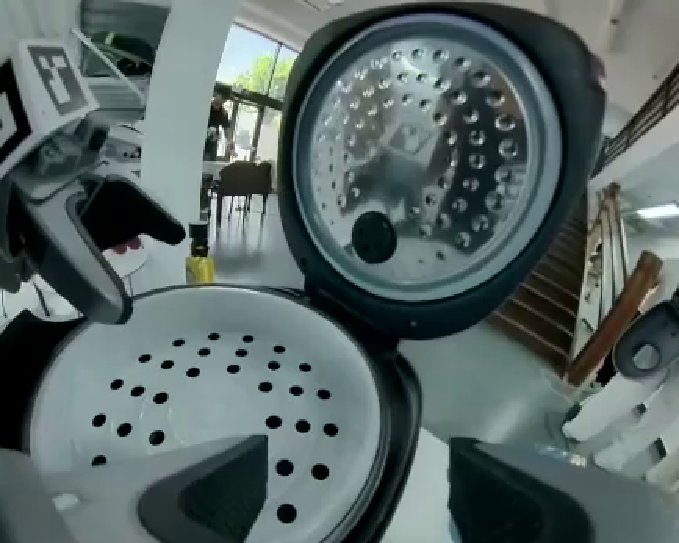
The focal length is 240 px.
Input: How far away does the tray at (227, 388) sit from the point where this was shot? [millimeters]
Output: ~134 mm
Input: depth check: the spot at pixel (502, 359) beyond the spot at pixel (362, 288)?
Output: Yes
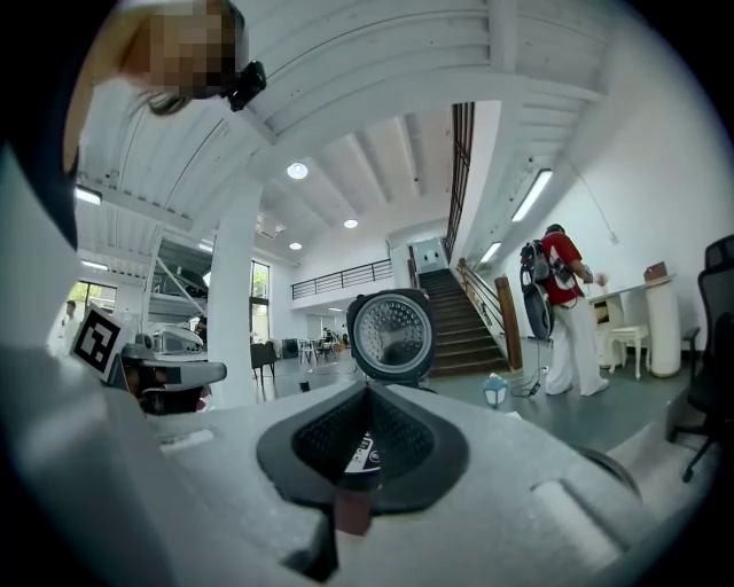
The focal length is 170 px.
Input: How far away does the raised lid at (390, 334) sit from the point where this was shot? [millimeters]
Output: ~501 mm
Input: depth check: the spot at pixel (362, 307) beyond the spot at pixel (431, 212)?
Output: No
